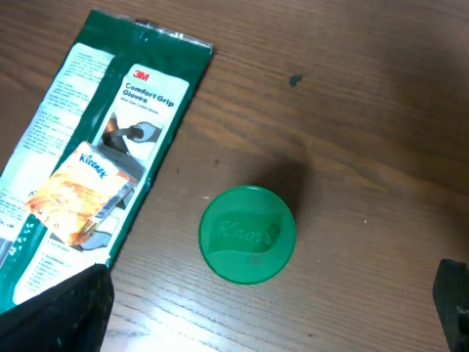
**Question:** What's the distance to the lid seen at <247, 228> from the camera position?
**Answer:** Maybe 20.9 centimetres.

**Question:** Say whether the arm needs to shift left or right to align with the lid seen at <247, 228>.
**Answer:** Left, that's it.

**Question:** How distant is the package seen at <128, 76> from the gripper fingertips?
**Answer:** roughly 28.2 centimetres

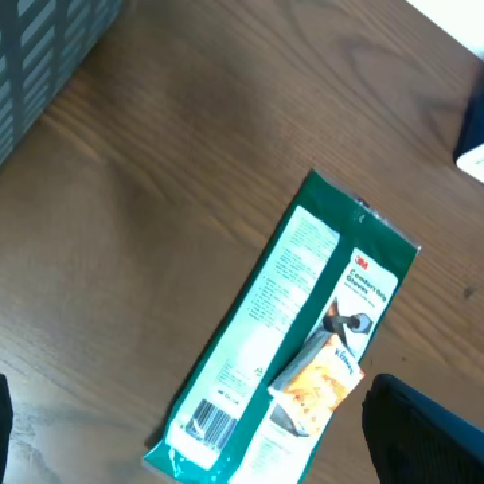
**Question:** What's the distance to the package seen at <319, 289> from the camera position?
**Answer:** Maybe 40.3 centimetres.

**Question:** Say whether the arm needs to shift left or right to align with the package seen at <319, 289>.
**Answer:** Right, that's it.

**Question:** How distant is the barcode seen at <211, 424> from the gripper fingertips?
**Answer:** roughly 29.0 centimetres

